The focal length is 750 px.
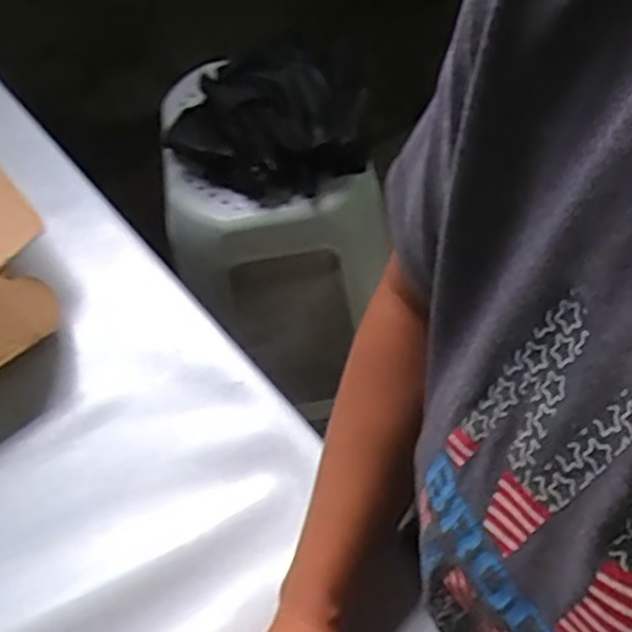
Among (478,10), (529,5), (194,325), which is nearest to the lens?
(529,5)

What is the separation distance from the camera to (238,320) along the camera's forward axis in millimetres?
1412

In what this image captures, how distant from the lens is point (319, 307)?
4.770ft

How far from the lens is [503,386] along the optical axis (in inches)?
10.45

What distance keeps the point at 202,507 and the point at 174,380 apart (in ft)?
0.33

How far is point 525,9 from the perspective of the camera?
0.23 m

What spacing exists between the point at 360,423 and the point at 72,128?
1081mm

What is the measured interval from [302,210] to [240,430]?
1.497 feet

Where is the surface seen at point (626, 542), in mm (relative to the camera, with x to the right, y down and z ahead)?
(93, 68, 224)

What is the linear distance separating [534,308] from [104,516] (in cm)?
36.2

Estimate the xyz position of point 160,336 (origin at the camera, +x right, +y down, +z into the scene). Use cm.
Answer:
(-12.2, 1.6, 58.4)

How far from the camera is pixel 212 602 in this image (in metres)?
0.46

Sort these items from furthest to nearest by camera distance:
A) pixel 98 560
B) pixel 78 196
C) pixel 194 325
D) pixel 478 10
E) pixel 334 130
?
pixel 334 130 > pixel 78 196 > pixel 194 325 > pixel 98 560 > pixel 478 10

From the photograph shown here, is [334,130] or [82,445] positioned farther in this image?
[334,130]

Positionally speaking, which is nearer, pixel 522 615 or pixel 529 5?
pixel 529 5

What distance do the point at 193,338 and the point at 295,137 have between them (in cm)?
40.5

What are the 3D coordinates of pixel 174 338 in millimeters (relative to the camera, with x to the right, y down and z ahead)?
(-110, 17, 580)

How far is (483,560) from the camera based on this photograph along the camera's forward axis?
278 millimetres

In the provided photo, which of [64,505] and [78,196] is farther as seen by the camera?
[78,196]

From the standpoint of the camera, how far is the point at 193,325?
58.3 cm

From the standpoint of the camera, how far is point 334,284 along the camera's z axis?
145.9 centimetres

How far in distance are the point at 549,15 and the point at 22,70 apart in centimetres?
116.6

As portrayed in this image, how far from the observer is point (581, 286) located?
229 mm
